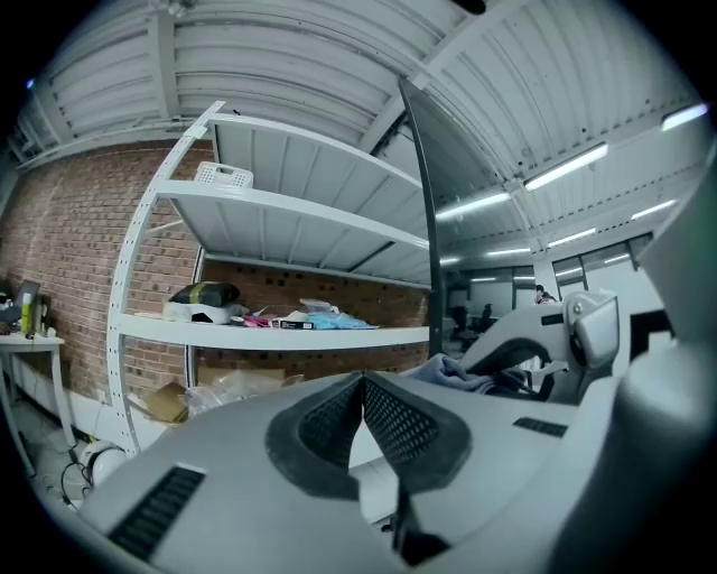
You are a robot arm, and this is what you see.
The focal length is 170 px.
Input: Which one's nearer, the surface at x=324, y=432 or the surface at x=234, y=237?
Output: The surface at x=324, y=432.
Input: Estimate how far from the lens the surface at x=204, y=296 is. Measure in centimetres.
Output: 52.5 centimeters.
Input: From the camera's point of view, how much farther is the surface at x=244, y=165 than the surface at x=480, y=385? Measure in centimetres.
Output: 56.1 centimeters.
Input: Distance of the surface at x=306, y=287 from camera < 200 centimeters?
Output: Yes.
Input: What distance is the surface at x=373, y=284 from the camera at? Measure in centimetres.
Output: 134.7 centimeters.
